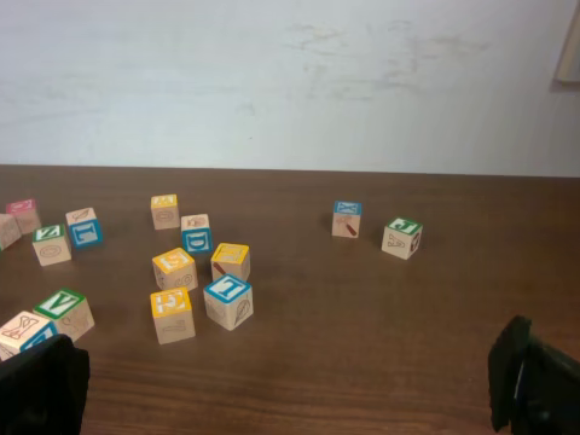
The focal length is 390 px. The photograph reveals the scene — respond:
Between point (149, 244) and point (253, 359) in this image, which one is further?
point (149, 244)

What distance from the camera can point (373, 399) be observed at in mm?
276

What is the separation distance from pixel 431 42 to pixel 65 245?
1.685 ft

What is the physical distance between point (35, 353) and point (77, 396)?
1.9 centimetres

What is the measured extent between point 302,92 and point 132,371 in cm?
42.7

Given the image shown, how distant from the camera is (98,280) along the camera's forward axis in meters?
0.380

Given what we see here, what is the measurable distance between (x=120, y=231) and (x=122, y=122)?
8.71 inches

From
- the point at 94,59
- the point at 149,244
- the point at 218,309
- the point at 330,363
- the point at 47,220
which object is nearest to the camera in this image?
the point at 330,363

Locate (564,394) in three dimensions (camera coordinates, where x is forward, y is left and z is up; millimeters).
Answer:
(72, -49, -32)

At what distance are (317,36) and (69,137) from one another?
41.7 cm

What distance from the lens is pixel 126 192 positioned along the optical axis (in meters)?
0.549

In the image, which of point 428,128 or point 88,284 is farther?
point 428,128

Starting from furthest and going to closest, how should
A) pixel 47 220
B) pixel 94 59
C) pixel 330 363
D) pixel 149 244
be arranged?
pixel 94 59, pixel 47 220, pixel 149 244, pixel 330 363

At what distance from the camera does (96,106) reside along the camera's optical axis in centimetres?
58.5

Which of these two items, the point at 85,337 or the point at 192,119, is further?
the point at 192,119

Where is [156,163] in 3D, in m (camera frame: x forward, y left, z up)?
(0.630, 0.219, 0.088)

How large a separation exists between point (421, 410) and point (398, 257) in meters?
0.179

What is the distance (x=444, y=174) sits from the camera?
0.615 m

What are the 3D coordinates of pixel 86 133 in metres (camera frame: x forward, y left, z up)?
(0.607, 0.326, 0.134)

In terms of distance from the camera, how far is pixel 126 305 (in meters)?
0.352

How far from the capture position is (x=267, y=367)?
0.296 m

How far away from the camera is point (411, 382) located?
28.9 cm

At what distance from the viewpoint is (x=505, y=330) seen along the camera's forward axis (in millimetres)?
92
